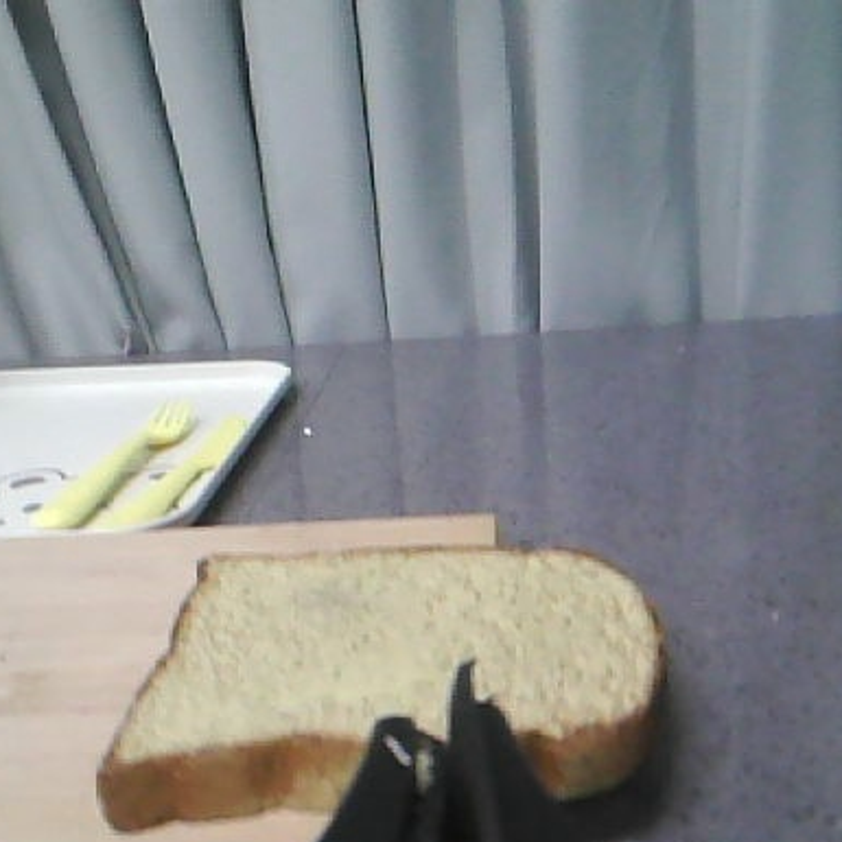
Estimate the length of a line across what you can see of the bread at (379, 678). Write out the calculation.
True size ≈ 14.0 cm
Edge pixels: (138, 696), (663, 657)
Size in pixels = sqrt((663 - 138)^2 + (696 - 657)^2) = 526 px
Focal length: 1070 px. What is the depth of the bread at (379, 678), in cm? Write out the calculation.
Depth = focal length * true size / size in pixels = 1070 * 14.0 / 526 = 28.5 cm
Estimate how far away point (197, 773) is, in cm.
26.0
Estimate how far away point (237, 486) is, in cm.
52.1
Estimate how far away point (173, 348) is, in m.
0.79
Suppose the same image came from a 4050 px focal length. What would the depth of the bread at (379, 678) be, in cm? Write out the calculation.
Depth = focal length * true size / size in pixels = 4050 * 14.0 / 526 = 107.8 cm
